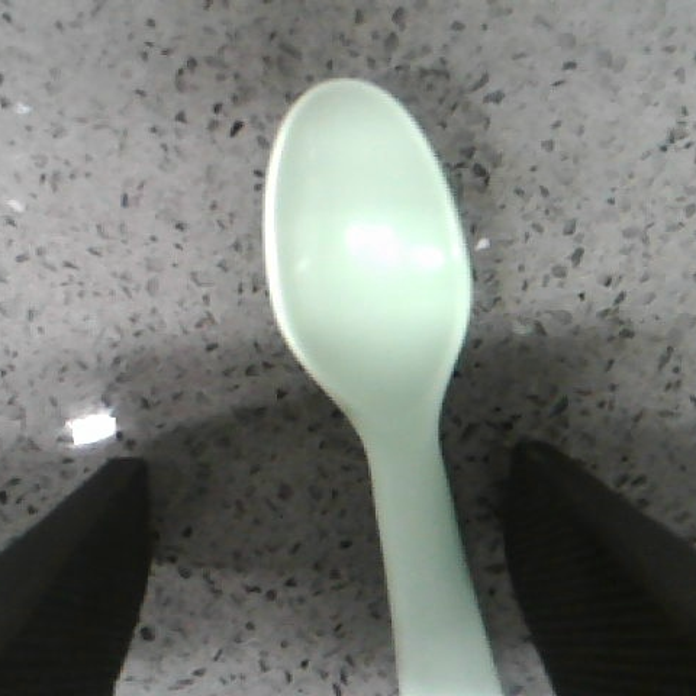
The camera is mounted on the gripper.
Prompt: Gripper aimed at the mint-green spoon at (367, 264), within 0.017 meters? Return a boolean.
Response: False

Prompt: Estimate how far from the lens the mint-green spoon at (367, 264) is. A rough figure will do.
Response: About 0.11 meters from the camera.

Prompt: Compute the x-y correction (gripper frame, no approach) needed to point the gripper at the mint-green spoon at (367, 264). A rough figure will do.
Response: Move the gripper 0.01 meters right and 0.04 meters up.

